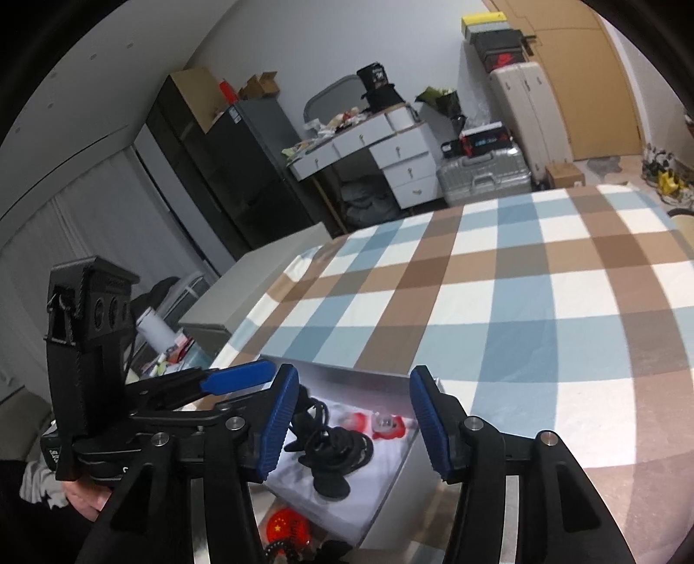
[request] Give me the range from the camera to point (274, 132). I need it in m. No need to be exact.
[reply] 1.74 m
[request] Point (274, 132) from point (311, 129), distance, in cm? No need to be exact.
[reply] 36 cm
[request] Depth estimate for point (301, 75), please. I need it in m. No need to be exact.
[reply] 1.57 m
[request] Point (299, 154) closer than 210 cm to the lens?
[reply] Yep
